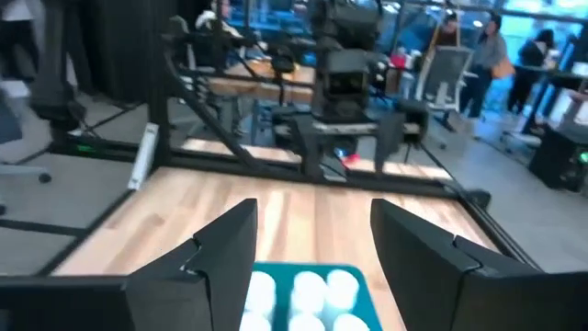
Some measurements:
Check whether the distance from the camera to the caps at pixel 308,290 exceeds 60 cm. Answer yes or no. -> No.
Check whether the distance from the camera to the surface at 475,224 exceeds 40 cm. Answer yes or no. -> Yes.
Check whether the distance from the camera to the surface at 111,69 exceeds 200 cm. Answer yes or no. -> Yes.
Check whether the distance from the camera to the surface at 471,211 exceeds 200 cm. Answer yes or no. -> No.
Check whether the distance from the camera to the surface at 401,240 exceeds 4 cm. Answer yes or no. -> Yes.
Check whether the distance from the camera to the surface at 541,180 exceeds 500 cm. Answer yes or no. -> No.
